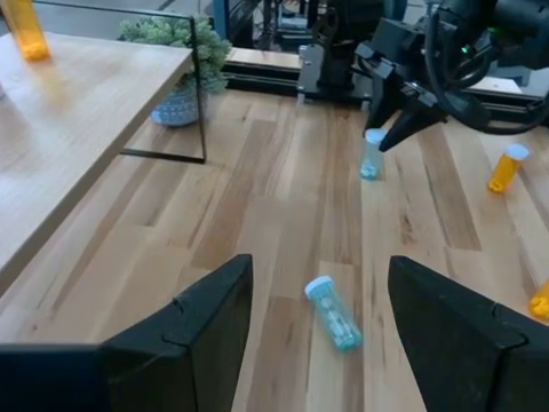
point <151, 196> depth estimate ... 0.441 meters
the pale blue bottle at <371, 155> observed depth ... 0.459 meters
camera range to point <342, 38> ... 0.562 meters
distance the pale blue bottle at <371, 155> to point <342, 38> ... 0.219 meters
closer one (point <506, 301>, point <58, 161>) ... Point <58, 161>
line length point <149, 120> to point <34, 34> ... 0.211 meters
